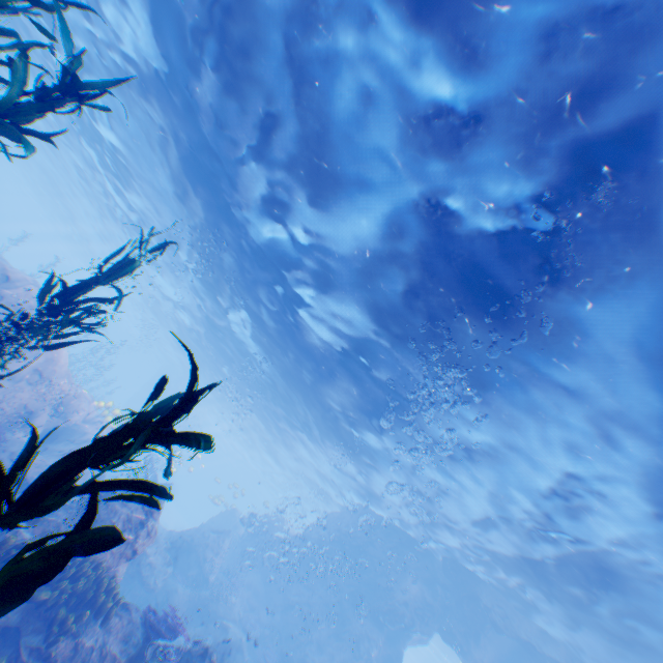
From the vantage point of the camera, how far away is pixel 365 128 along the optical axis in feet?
25.1

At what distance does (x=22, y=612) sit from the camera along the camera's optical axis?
667 centimetres

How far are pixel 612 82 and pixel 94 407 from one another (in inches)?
851

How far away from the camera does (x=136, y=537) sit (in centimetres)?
912

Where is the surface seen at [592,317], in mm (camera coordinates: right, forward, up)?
(5210, 6629, 280)

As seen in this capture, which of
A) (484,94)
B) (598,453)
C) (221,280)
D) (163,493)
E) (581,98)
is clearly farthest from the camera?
(221,280)

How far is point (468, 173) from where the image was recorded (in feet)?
21.9

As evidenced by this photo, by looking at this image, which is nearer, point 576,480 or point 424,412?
point 576,480

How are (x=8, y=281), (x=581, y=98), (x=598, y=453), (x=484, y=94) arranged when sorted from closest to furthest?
1. (x=581, y=98)
2. (x=484, y=94)
3. (x=598, y=453)
4. (x=8, y=281)

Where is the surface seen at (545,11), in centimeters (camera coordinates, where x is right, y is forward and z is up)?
(306, 475, 458)

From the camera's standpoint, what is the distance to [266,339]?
63.2 ft

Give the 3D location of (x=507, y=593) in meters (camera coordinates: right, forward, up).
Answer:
(8.78, 16.58, -13.08)

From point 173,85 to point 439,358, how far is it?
515 inches

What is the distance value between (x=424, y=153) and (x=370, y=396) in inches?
398

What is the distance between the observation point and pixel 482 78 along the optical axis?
5.66 metres

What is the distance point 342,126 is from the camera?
26.3ft

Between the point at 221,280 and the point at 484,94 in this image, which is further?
the point at 221,280

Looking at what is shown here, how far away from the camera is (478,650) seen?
57.3 feet

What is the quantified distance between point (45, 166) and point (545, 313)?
4610 centimetres

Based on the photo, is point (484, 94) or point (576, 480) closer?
point (484, 94)

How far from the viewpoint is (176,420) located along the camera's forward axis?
2.21 m

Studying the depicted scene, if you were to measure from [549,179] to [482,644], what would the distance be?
75.2 feet

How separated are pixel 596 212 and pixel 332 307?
8.47 m
